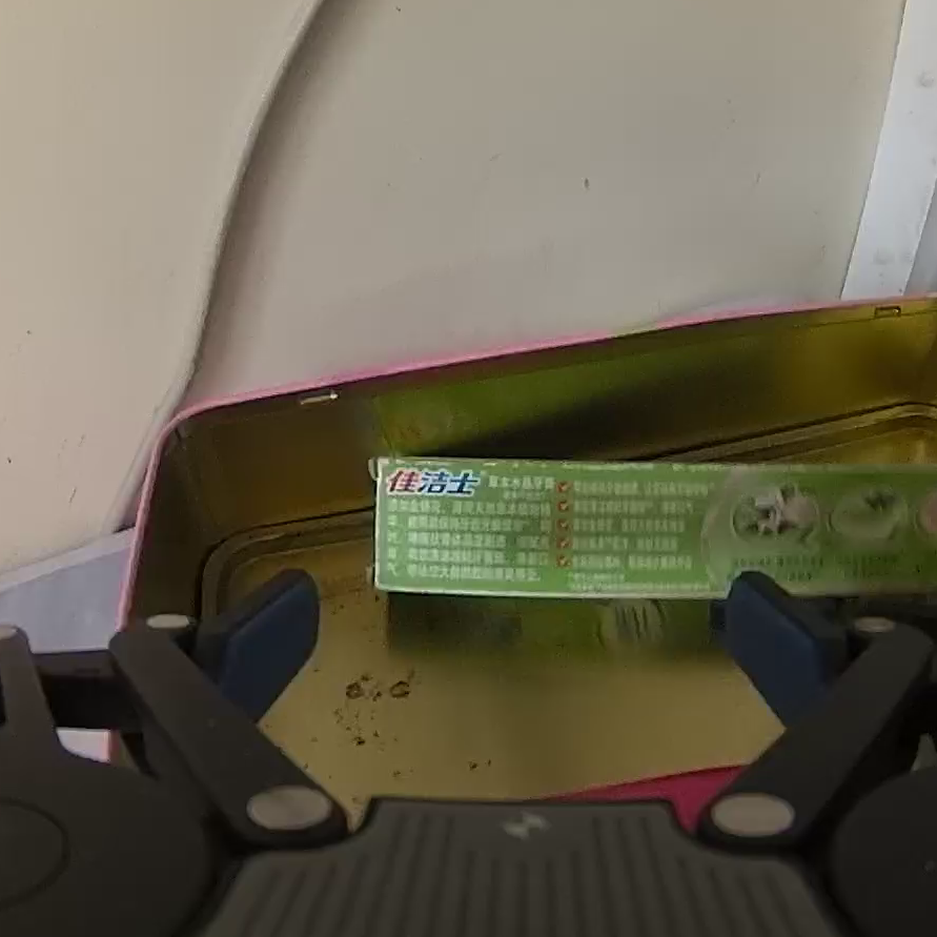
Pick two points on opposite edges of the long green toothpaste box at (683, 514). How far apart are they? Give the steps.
Physical size ≈ 4.0 cm
Endpoints: (682, 597), (684, 463)
Apparent size = √((684 - 682)² + (597 - 463)²) = 134 px
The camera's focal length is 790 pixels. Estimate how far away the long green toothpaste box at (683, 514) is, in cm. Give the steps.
Distance = focal length · physical size / apparent size = 790 · 4.0 / 134 = 23.6 cm
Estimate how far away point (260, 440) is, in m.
0.228
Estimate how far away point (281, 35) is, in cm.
21.0
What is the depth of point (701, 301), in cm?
38.3
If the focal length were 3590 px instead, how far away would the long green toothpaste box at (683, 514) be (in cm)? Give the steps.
Distance = focal length · physical size / apparent size = 3590 · 4.0 / 134 = 107.2 cm
